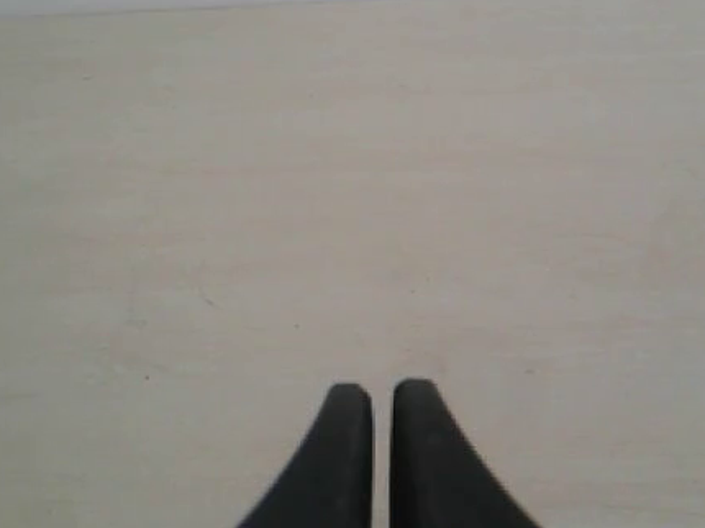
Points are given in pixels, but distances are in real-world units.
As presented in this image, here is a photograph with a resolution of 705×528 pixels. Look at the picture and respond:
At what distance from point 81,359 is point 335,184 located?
0.163 metres

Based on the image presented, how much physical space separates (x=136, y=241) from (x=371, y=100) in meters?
0.181

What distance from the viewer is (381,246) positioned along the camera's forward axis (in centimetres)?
40.5

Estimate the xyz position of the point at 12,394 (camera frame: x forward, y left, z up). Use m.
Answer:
(0.353, 0.143, -0.055)

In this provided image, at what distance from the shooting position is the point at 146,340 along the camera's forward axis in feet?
1.216

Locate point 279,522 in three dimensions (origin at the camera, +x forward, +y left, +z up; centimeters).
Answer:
(8.0, 0.7, -2.5)

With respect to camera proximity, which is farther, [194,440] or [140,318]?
[140,318]

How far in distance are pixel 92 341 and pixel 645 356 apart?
24.1 cm

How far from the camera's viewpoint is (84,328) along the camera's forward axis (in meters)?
0.380

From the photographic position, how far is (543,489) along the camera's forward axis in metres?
0.293

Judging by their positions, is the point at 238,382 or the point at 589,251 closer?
the point at 238,382

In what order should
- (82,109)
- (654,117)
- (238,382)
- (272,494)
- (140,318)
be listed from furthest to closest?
1. (82,109)
2. (654,117)
3. (140,318)
4. (238,382)
5. (272,494)

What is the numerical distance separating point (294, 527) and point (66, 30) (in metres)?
0.643

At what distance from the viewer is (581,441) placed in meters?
0.306

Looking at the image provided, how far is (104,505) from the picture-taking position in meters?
0.307

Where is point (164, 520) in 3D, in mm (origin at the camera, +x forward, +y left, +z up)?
(300, 67, -92)

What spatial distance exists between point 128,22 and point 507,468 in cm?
50.1

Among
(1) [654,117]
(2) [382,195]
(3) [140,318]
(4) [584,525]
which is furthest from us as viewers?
(1) [654,117]

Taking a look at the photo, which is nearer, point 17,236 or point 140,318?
point 140,318

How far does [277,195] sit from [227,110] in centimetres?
10.8

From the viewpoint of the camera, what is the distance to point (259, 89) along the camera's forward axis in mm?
544

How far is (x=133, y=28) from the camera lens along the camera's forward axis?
0.638m

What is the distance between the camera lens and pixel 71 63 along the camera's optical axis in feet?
1.968
